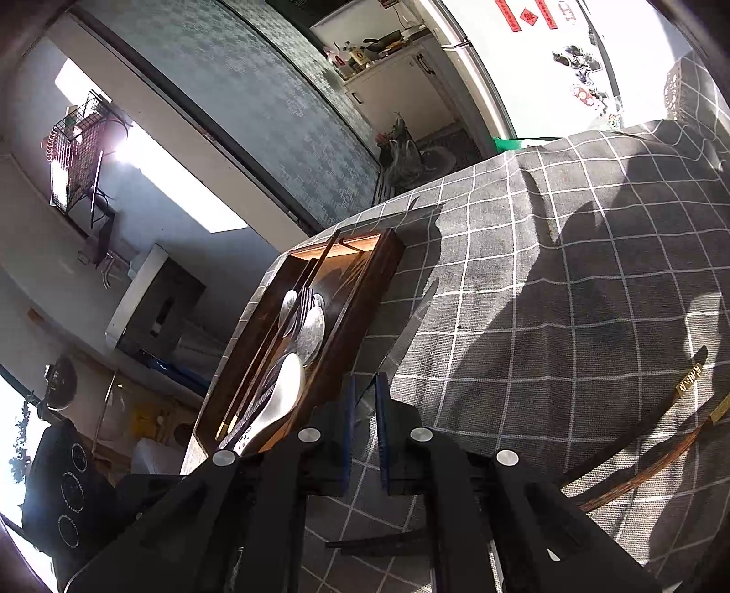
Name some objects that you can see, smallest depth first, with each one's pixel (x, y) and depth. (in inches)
white spoon: [289, 383]; 8.2 in
metal spoon: [309, 340]; 8.9 in
wooden cutlery tray: [352, 275]; 10.7 in
metal spoon: [290, 297]; 11.4 in
white cabinet: [400, 83]; 55.0 in

